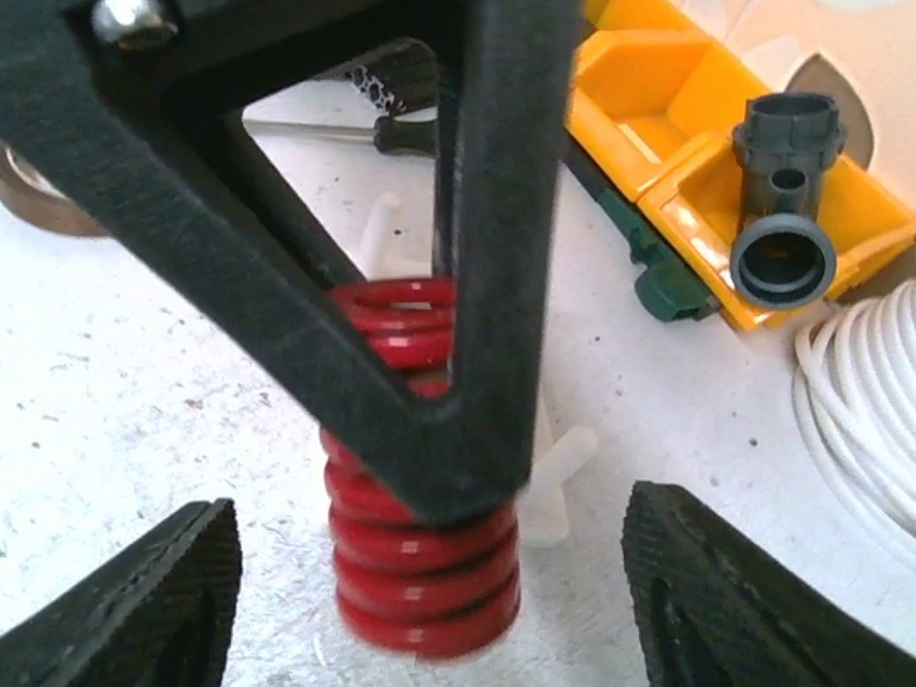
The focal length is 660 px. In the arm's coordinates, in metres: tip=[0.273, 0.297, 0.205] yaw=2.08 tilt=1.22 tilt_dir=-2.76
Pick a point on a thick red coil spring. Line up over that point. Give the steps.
Thick red coil spring: at (429, 592)
Spot straight below the gripper: (421, 524)
Gap right in the picture ≈ 0.002 m
Gap up in the picture ≈ -0.009 m
Picture right, in the arm's axes = (cos(yaw), sin(yaw)) = (cos(2.08), sin(2.08)) = (-0.487, 0.873)
Picture up, in the arm's axes = (-sin(yaw), cos(yaw)) = (-0.873, -0.487)
Move = gap right · picture right + gap up · picture up = 0.002 · (-0.487, 0.873) + (-0.009) · (-0.873, -0.487) = (0.007, 0.006) m
Target = tip + move = (0.273, 0.297) + (0.007, 0.006) = (0.280, 0.303) m
Distance to move = √(0.007² + 0.006²) = 0.009 m
Already lined up (within 0.02 m)? 0.009 < 0.02, so yes
